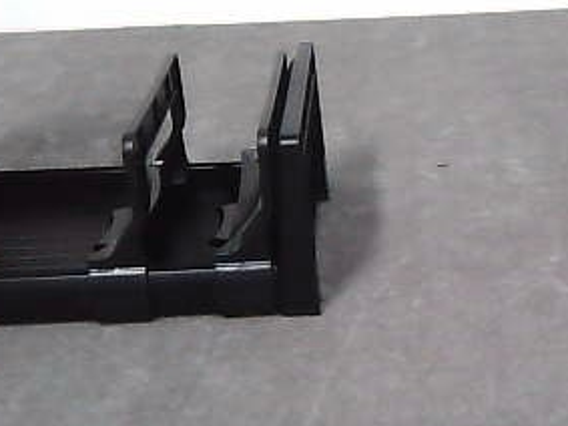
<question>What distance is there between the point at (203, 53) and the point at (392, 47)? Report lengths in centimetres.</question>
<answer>14 centimetres</answer>
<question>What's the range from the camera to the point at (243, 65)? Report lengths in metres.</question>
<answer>0.67 metres</answer>
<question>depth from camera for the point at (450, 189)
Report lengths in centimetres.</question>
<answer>47 centimetres</answer>
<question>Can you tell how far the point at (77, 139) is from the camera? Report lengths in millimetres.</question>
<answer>572 millimetres</answer>
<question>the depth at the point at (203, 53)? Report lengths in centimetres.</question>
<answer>70 centimetres</answer>
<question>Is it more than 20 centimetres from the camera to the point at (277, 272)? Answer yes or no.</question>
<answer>yes</answer>
